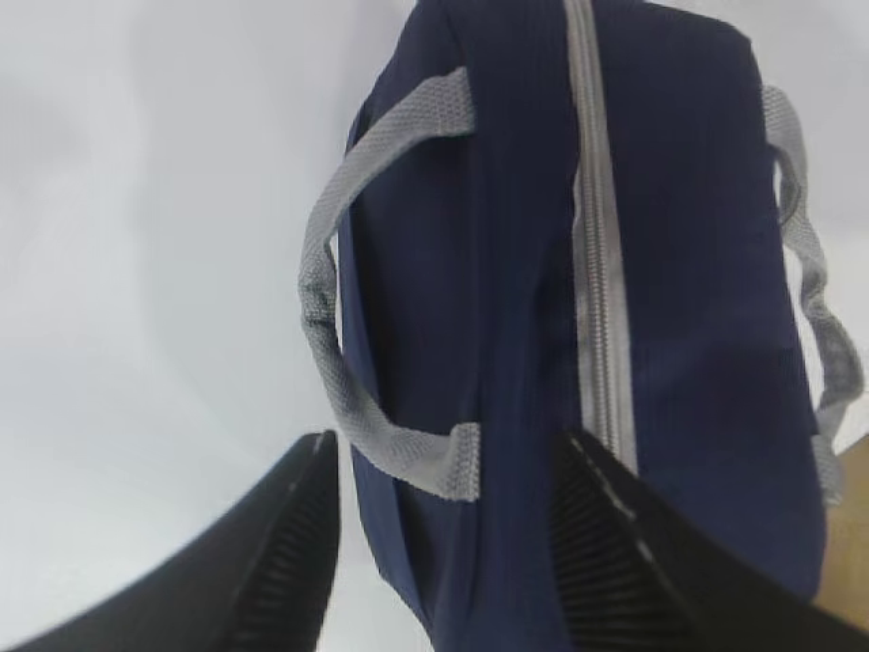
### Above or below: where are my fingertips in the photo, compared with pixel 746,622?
above

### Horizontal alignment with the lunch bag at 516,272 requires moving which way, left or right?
right

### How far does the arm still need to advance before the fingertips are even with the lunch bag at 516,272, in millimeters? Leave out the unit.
24

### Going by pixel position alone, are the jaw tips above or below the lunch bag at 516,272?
below

